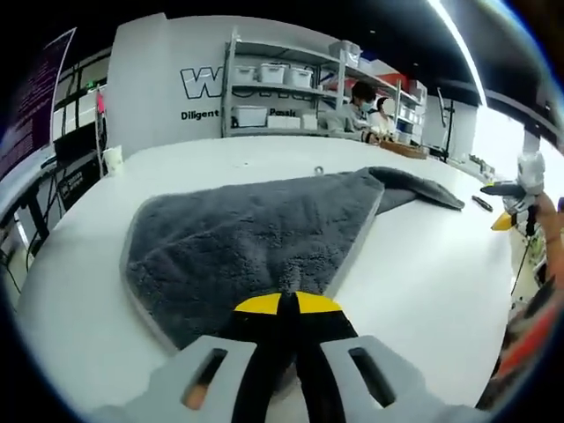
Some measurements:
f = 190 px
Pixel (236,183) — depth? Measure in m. 0.34 m
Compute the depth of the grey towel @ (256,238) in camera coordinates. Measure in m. 0.18 m
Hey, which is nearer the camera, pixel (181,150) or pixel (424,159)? pixel (181,150)
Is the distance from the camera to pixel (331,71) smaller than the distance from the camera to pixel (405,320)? nope
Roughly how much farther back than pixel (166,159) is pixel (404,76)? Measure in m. 2.77 m
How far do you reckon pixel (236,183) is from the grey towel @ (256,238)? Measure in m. 0.19 m
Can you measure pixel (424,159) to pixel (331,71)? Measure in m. 2.55 m
